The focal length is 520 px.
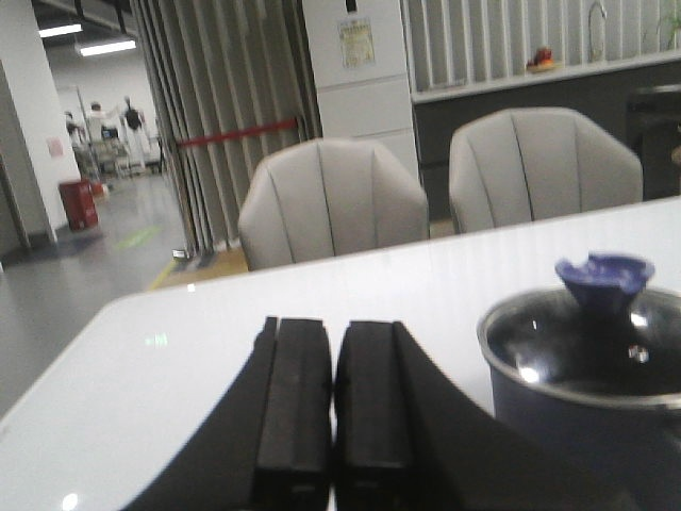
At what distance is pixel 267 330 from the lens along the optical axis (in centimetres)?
10.7

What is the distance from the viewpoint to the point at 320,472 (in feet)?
0.25

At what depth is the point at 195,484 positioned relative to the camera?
0.07 meters

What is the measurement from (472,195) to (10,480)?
0.98m

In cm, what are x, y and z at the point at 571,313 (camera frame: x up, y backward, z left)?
(-5.8, -38.4, -16.8)

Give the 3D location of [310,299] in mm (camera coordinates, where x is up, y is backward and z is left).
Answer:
(-96, -768, 45)

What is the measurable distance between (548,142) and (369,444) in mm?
1306

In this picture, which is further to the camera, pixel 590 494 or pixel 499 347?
pixel 499 347

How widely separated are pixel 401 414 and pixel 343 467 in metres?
0.01

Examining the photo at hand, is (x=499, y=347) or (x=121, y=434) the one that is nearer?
(x=499, y=347)

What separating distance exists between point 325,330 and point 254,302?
0.69m

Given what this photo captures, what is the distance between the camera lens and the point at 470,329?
59.6 cm

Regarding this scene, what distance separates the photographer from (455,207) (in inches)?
45.60

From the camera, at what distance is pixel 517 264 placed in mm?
776

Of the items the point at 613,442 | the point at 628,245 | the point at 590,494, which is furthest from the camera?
the point at 628,245

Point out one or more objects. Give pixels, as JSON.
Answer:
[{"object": "pot", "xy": [596, 373]}]

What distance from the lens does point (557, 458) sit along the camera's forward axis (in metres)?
0.07

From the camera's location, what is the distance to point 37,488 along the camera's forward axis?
0.45 metres
